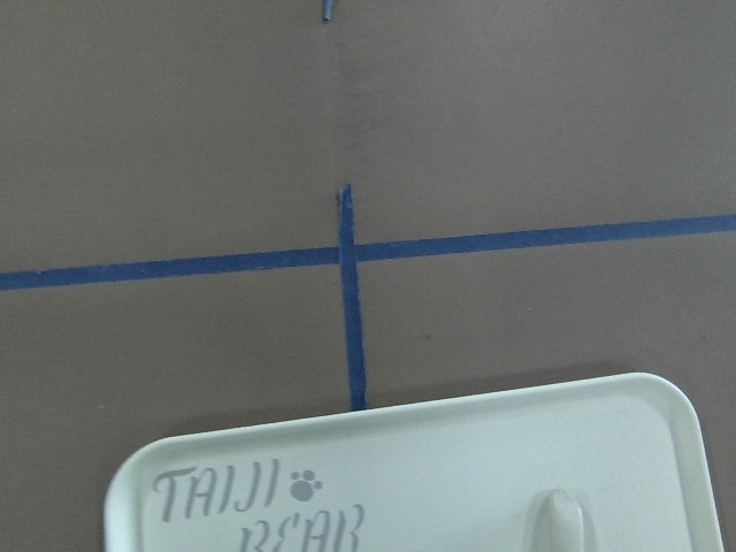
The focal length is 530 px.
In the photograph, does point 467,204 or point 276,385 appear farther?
point 467,204

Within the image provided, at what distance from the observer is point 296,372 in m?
0.29

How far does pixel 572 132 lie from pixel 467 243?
0.10m

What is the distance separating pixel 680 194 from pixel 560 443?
168mm

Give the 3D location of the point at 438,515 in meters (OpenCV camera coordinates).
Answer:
(0.037, 0.124, 0.281)

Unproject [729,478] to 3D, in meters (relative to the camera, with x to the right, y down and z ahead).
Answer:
(0.203, 0.112, 0.299)

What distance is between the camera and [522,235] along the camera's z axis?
313 mm

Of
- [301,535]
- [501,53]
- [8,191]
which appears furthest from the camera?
[501,53]

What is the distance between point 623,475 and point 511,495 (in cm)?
6.4

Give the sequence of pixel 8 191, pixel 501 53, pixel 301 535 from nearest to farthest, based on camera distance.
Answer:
1. pixel 301 535
2. pixel 8 191
3. pixel 501 53

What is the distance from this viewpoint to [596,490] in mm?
290

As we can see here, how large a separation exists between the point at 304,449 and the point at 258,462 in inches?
0.96

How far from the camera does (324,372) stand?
0.29 metres

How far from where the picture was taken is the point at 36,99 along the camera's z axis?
0.30 metres

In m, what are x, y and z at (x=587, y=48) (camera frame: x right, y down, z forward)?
(0.138, -0.145, 0.337)

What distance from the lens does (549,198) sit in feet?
1.04

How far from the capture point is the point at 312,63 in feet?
1.05

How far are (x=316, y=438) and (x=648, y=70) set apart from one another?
302 mm

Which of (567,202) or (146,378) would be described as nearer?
(146,378)

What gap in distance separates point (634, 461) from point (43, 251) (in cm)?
34.4

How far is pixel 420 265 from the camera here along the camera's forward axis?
1.001ft

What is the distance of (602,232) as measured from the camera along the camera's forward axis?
1.039 ft

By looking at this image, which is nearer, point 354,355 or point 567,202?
point 354,355
